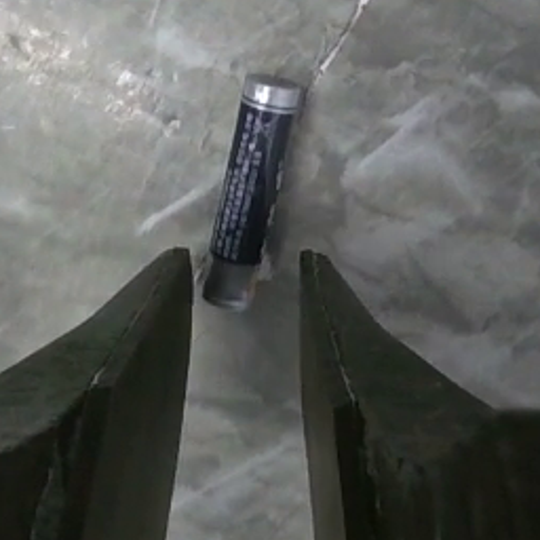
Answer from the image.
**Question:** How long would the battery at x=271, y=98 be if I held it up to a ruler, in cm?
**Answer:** 4.3

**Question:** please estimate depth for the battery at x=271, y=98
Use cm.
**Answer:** 14.1

